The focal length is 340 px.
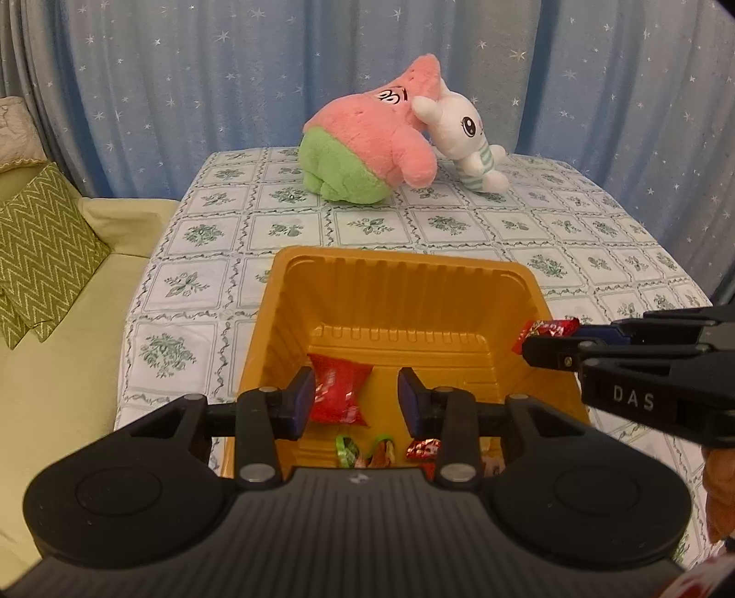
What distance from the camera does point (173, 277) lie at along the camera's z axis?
1.065 feet

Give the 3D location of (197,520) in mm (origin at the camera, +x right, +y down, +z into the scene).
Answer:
(-27, 39, 43)

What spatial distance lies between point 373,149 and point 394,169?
0.03 m

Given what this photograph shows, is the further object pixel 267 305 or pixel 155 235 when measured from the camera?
pixel 155 235

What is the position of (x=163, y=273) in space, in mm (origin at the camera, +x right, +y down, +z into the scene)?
(-210, -20, 329)

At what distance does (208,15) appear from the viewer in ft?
1.75

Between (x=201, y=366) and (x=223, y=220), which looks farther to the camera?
(x=223, y=220)

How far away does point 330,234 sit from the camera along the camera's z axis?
15.40 inches

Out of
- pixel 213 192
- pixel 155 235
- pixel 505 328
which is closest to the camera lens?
pixel 505 328

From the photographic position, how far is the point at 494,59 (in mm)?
530

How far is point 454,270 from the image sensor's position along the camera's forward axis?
0.27m

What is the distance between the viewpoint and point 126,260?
85.4 centimetres

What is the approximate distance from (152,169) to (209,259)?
78.2 centimetres

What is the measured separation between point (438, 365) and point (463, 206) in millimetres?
274

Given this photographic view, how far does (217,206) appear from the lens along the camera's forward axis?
0.43m

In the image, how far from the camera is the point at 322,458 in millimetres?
215

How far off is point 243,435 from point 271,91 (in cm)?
80.6

